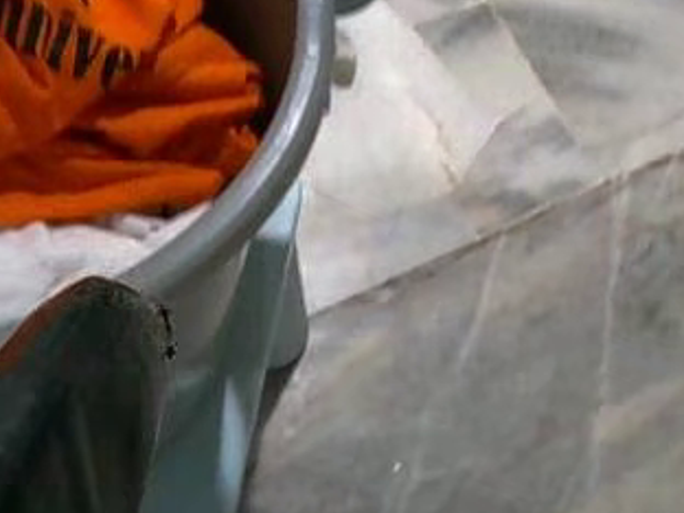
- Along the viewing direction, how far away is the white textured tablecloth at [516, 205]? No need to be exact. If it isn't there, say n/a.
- n/a
- Point to the basin, then give the depth in cm. If it isn't there, say n/a.
- [275, 25], 40 cm
- Report the depth value at pixel [84, 178]. No need to be exact.
- 35 cm.
- Please report the distance between the lens and pixel [397, 332]. No need to be exact.
- 93 cm.
